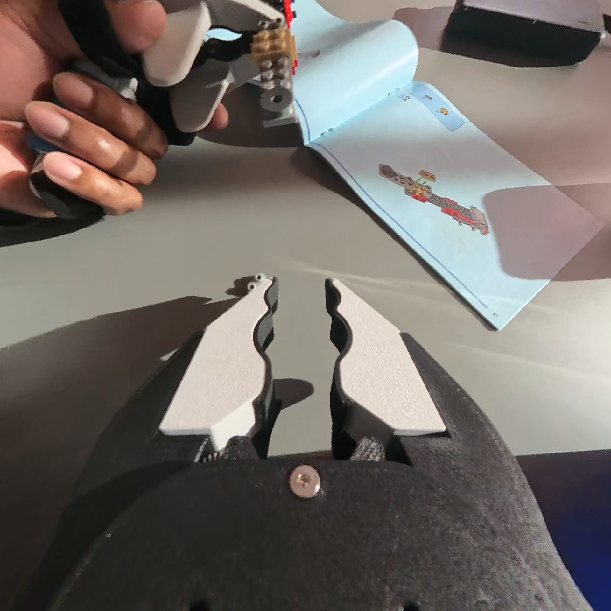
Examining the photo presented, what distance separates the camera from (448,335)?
0.162m

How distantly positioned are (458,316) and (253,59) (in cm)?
18.6

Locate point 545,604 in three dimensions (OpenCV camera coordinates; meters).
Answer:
(0.036, 0.045, 0.038)

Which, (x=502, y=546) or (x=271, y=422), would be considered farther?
(x=271, y=422)

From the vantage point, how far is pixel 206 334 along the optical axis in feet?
0.303

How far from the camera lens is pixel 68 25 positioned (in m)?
0.117

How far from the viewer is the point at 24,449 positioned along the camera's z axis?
13.8 centimetres

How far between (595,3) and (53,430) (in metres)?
0.550

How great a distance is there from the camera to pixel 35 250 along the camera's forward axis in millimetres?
176

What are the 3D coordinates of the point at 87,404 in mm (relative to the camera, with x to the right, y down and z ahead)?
(-124, 57, 146)

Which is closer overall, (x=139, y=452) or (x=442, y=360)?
(x=139, y=452)

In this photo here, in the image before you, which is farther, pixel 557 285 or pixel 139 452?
pixel 557 285

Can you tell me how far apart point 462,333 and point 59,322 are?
254 mm

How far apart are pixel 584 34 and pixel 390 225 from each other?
0.263 m

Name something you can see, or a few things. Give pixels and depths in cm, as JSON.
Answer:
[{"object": "grey table", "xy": [198, 238], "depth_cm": 18.1}, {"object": "light-blue instruction booklet", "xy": [413, 172], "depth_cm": 20.0}]

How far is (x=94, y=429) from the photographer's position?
0.467ft

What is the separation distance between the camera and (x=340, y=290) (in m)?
0.121

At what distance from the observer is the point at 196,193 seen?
0.193 meters
